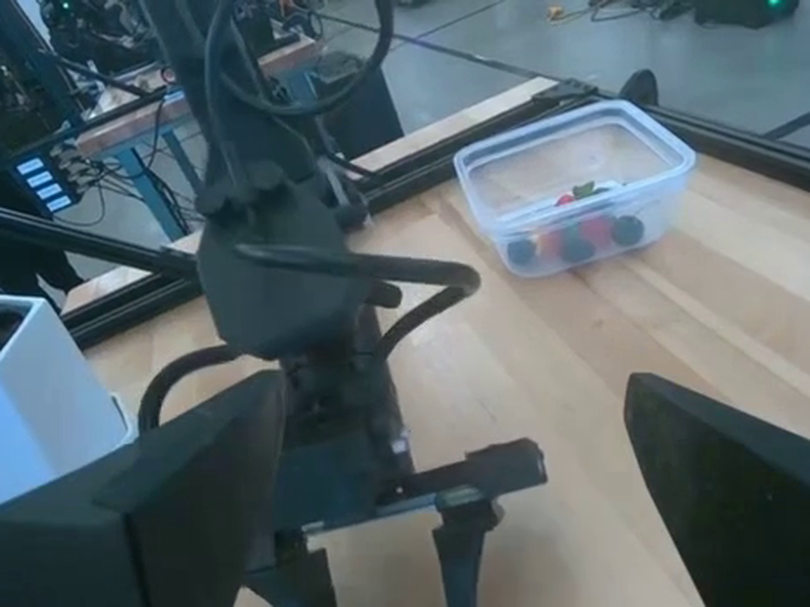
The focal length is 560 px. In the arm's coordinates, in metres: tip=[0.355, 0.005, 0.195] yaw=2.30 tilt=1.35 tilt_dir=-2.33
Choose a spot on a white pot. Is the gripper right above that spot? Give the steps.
White pot: at (26, 422)
Spot straight below the gripper: below the picture
Offset right in the picture ≈ -0.310 m
Offset up in the picture ≈ 0.179 m
Picture right, in the arm's axes = (cos(yaw), sin(yaw)) = (cos(2.30), sin(2.30)) = (-0.666, 0.746)
Picture up, in the arm's axes = (-sin(yaw), cos(yaw)) = (-0.746, -0.666)
Move = offset right · picture right + offset up · picture up = -0.310 · (-0.666, 0.746) + 0.179 · (-0.746, -0.666) = (0.073, -0.350) m
Target = tip + move = (0.355, 0.005) + (0.073, -0.350) = (0.428, -0.345) m
Length of the move = √(0.073² + (-0.350)²) = 0.358 m
Lined up (within 0.02 m)? 0.358 ≥ 0.02, so no
